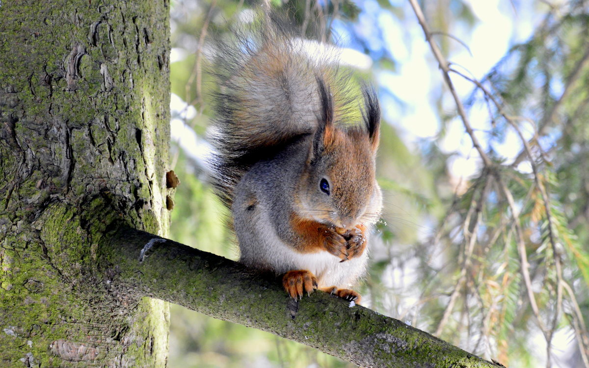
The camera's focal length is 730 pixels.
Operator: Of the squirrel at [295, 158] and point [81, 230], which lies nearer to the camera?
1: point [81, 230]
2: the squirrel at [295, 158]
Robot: 1
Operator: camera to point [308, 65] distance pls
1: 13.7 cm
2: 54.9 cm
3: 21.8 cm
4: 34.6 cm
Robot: 2
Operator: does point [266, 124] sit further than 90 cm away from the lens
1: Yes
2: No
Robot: 2
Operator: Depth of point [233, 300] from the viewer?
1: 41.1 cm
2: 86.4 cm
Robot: 1
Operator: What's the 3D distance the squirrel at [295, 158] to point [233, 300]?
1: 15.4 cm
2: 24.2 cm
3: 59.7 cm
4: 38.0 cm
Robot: 1
